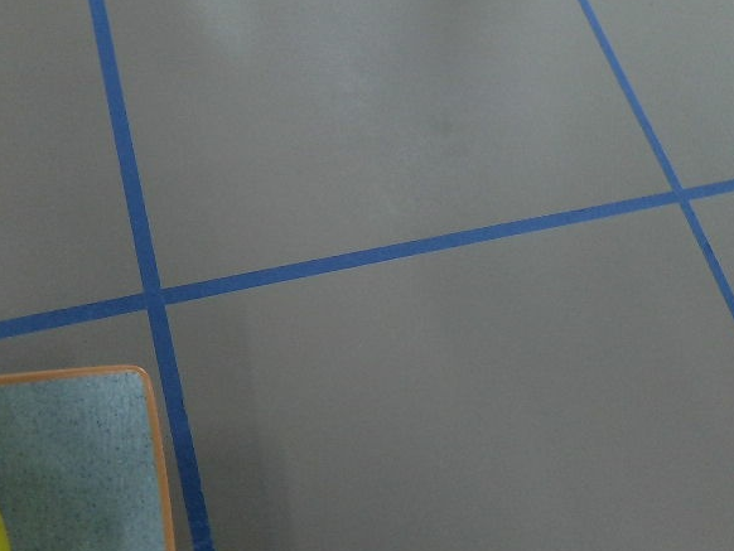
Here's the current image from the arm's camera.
What is the depth value of pixel [39, 49]?
37.9 cm
Judge whether pixel [235, 337] lies more than 70 cm away from the camera. (Y/N)
N
Looking at this photo, what's the depth of pixel [338, 69]?
43.1 cm
